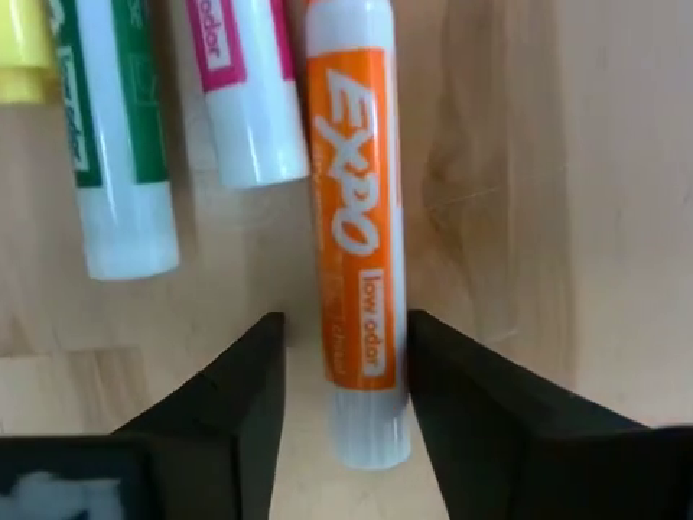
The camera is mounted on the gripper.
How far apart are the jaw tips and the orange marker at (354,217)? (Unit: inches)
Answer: 1.4 inches.
